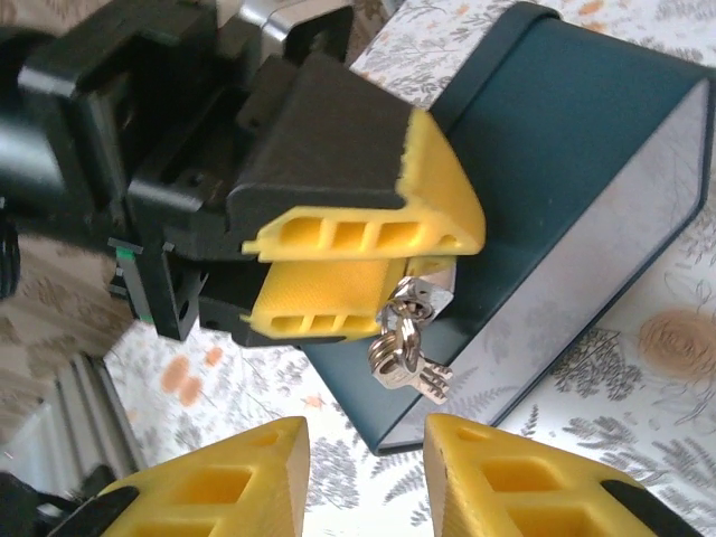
[request] Compare the depth of point (552, 53) and point (278, 235); which is closer to the camera?
[reply] point (278, 235)
[request] depth check: point (274, 94) vs point (261, 173), which is farther
[reply] point (274, 94)
[request] Now find how far point (274, 94) is from point (261, 173). In inches, please.
[reply] 1.3
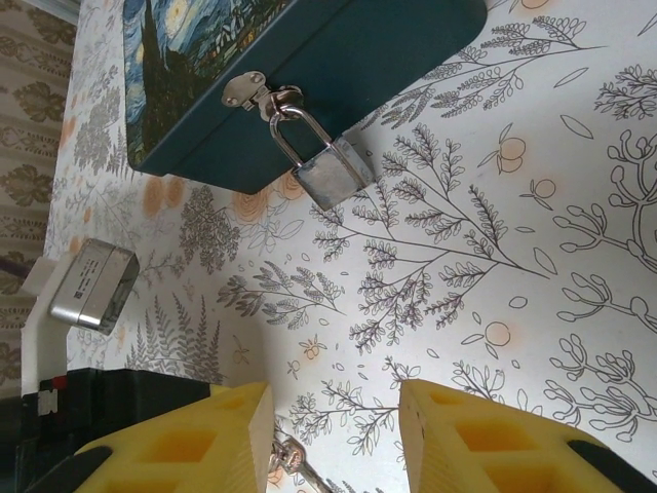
[request] Compare the depth of point (305, 156) and point (323, 35); which is closer to the camera?
[reply] point (323, 35)
[request] depth check: point (6, 191) vs point (514, 382), which is farther
[reply] point (6, 191)
[request] Now find how far point (6, 191) is from point (323, 35). In inches, please.
[reply] 27.4
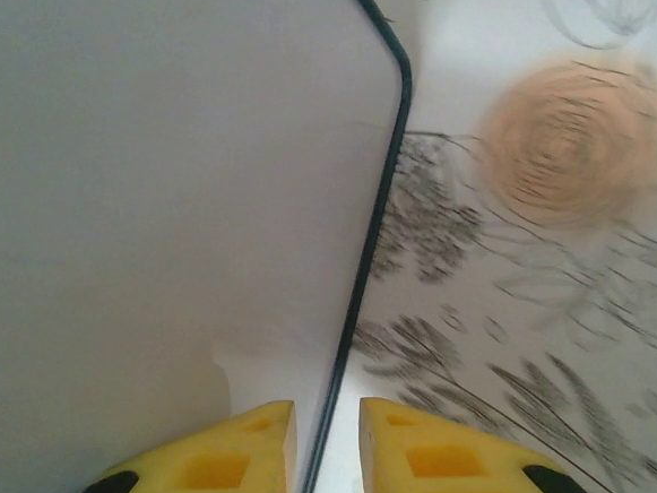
[request] Compare the depth of point (339, 416) and point (619, 455); which is closer to the camera?
[reply] point (619, 455)
[request] depth check: point (388, 193) vs point (98, 209), which is farther
[reply] point (388, 193)
[request] Now find how far point (339, 416) is from point (98, 209). In inches, please.
[reply] 3.6
